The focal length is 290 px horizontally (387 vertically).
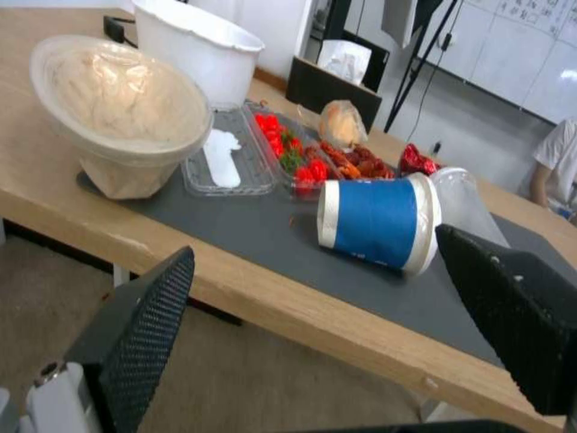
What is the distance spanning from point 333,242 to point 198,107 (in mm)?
178

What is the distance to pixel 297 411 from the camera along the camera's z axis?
100.3 centimetres

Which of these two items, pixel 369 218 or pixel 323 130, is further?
pixel 323 130

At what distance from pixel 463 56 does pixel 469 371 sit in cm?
258.8

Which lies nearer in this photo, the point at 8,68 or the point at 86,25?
the point at 8,68

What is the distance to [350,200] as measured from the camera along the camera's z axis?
29.7cm

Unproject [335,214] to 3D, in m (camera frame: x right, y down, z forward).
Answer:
(0.047, -0.005, 0.297)

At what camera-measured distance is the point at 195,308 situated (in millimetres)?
1147

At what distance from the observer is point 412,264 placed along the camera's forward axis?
305 mm

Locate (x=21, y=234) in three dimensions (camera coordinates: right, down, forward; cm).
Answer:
(-99.9, 3.3, 108.0)

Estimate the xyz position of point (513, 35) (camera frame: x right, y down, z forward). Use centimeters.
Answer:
(170.0, -106.0, 219.6)

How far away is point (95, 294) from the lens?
3.420 ft

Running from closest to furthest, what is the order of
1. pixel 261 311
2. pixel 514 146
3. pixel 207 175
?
pixel 261 311
pixel 207 175
pixel 514 146

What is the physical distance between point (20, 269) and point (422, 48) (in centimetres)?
265.0

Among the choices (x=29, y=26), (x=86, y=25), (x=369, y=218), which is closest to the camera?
(x=369, y=218)

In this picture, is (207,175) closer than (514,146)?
Yes

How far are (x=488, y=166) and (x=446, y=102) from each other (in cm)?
69.4

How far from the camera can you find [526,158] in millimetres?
2839

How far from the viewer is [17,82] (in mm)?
355

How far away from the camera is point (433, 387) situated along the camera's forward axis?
25.0 centimetres

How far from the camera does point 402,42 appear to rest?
3.846 ft

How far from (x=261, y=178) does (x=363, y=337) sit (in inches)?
7.10

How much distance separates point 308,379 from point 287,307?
0.950 meters
